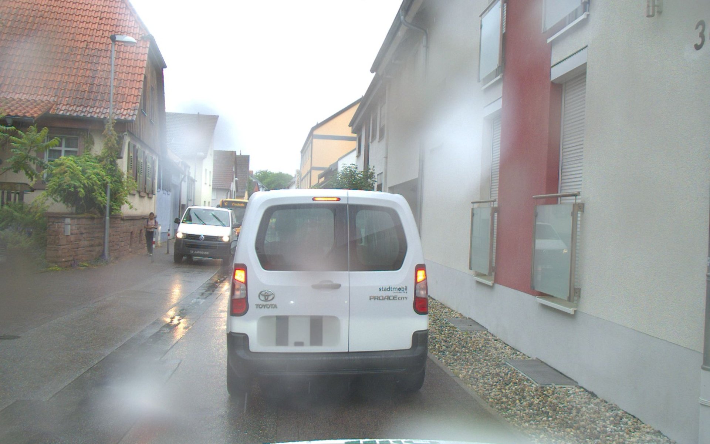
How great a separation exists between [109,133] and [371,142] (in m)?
11.2

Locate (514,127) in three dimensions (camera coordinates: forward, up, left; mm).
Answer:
(8190, 1189, -2104)

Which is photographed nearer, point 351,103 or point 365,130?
point 365,130

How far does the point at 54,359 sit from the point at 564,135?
244 inches

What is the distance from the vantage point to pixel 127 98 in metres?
19.3

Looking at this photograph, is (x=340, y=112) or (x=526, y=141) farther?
(x=340, y=112)

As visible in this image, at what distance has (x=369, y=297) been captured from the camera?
4.93 meters

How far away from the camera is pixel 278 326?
190 inches

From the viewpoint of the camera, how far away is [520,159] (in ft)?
25.9

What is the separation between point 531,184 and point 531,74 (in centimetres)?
134

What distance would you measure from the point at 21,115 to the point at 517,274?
15191mm

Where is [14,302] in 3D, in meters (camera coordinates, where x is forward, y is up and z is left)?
(9.92, -1.33, 5.75)

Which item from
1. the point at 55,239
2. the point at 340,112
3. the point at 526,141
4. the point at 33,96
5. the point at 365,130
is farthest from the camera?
the point at 340,112

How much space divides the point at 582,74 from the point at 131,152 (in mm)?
16818

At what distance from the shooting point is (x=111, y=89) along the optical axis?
57.0 ft

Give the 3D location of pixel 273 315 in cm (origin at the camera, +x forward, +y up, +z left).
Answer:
(485, -75, 71)

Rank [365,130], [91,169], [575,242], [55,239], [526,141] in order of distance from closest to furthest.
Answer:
1. [575,242]
2. [526,141]
3. [55,239]
4. [91,169]
5. [365,130]

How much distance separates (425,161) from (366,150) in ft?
46.2

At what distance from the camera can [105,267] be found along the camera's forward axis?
16455 mm

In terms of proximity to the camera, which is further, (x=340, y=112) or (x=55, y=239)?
(x=340, y=112)

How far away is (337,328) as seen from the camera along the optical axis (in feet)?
16.1

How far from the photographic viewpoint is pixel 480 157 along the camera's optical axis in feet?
31.8

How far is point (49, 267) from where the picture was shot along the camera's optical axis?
15.1 metres
